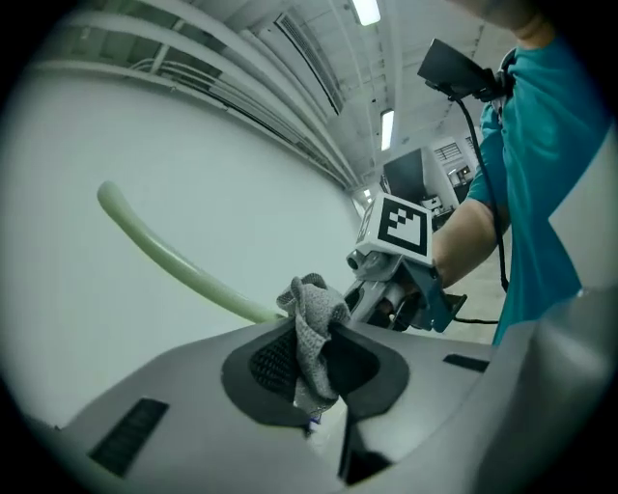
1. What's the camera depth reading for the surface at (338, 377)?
I'd say 0.079 m.
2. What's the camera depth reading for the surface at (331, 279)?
I'd say 1.384 m.
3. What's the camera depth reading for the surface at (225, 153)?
I'd say 0.763 m.
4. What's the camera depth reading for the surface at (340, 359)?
I'd say 0.079 m.
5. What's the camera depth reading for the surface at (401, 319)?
I'd say 0.143 m.
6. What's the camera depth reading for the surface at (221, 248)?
I'd say 0.579 m.
